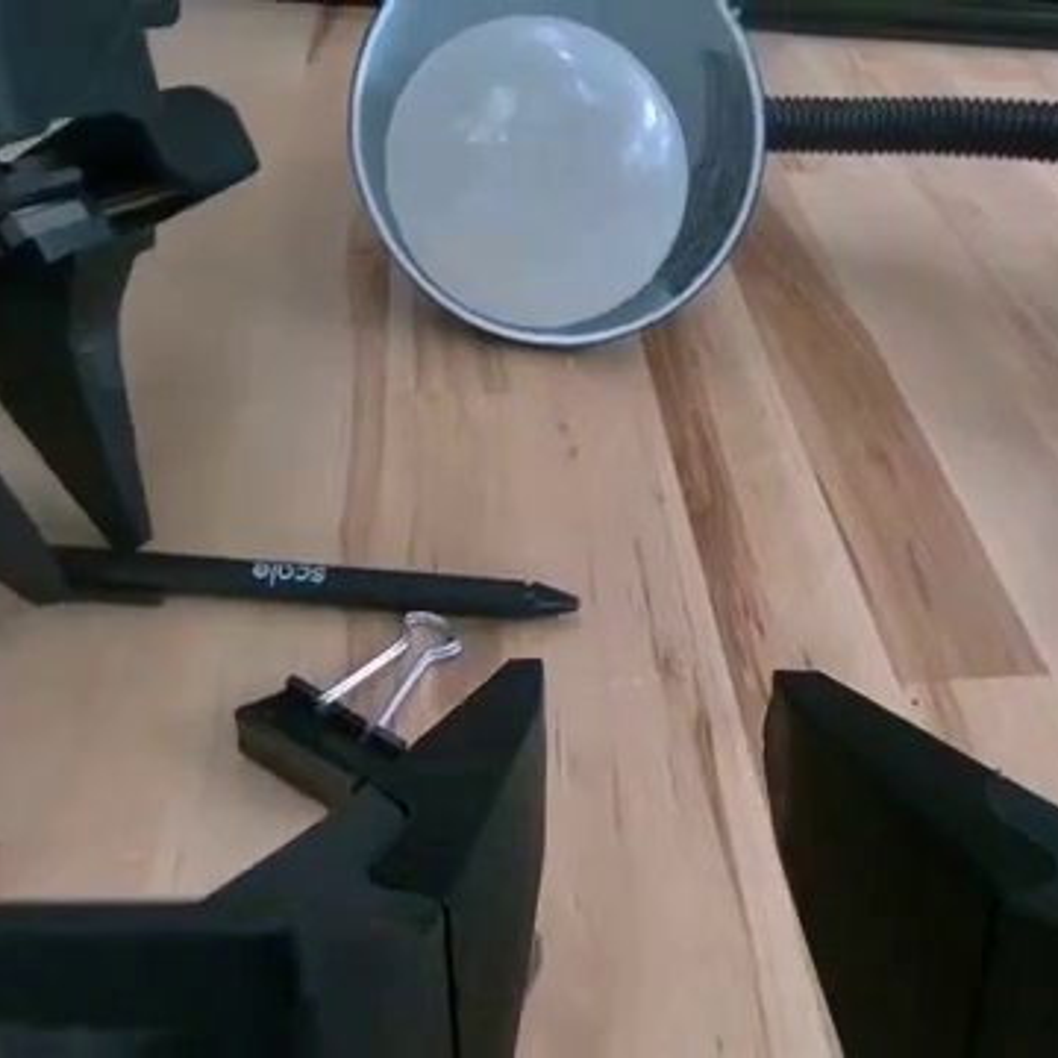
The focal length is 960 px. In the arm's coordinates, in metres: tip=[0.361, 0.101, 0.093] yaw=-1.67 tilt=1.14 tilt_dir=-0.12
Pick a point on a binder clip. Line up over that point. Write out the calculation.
Binder clip: at (307, 736)
Where the gripper would land: (601, 1005)
Gap right in the image ≈ -0.064 m
Gap up in the image ≈ 0.050 m
Image right, in the arm's axes = (cos(yaw), sin(yaw)) = (cos(-1.67), sin(-1.67)) = (-0.099, -0.995)
Image up, in the arm's axes = (-sin(yaw), cos(yaw)) = (0.995, -0.099)
Move = gap right × image right + gap up × image up = -0.064 × (-0.099, -0.995) + 0.050 × (0.995, -0.099) = (0.056, 0.059) m
Target = tip + move = (0.361, 0.101) + (0.056, 0.059) = (0.417, 0.160) m
Distance to move = √(0.056² + 0.059²) = 0.081 m
Lined up before the move (within 0.02 m)? 0.081 ≥ 0.02, so no
